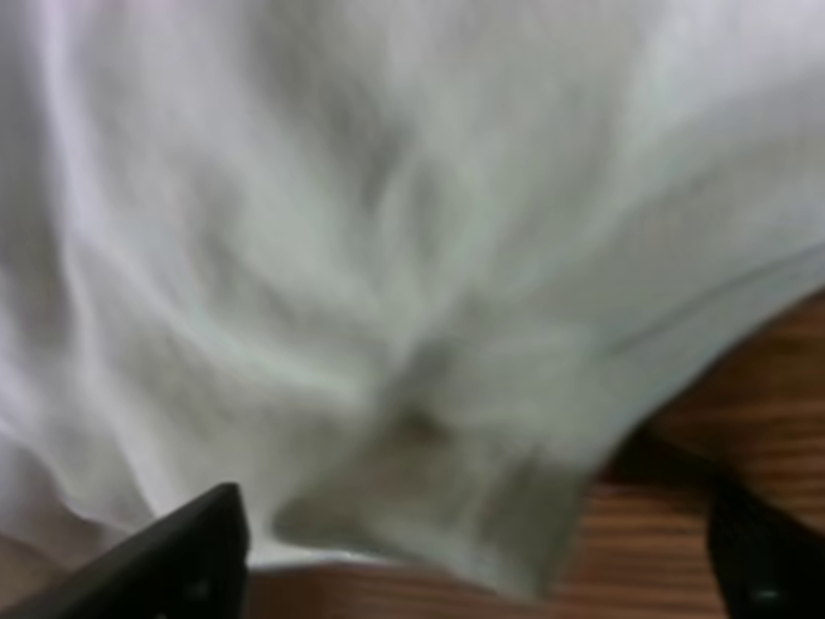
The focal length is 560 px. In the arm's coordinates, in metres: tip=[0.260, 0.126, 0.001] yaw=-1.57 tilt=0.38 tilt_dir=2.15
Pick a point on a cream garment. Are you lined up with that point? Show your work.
Cream garment: pixel (368, 234)
Going straight down, the gripper lands at: (509, 463)
Gap right in the image ≈ -0.025 m
Gap up in the image ≈ 0.041 m
Image right, in the arm's axes = (cos(yaw), sin(yaw)) = (cos(-1.57), sin(-1.57)) = (0.001, -1.000)
Image up, in the arm's axes = (-sin(yaw), cos(yaw)) = (1.000, 0.001)
Move = gap right × image right + gap up × image up = -0.025 × (0.001, -1.000) + 0.041 × (1.000, 0.001) = (0.041, 0.025) m
Goal = tip + move = (0.260, 0.126) + (0.041, 0.025) = (0.301, 0.151) m
Length of the move = √(0.041² + 0.025²) = 0.048 m
Lined up (within 0.02 m)? 0.048 ≥ 0.02, so no
